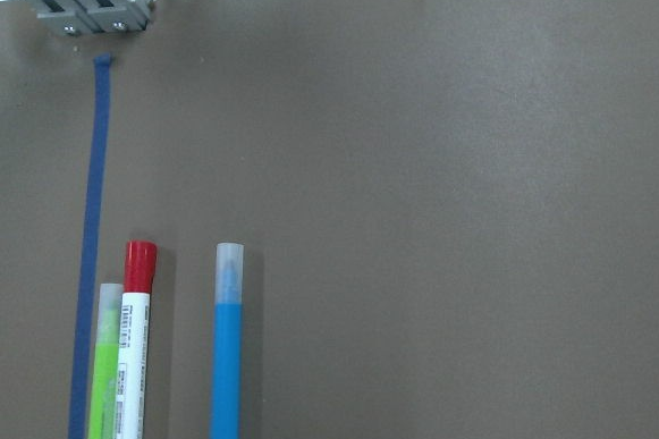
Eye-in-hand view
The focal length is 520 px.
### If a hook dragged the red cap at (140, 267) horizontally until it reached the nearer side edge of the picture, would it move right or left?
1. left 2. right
1

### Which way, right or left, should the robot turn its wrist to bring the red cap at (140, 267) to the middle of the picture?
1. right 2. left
2

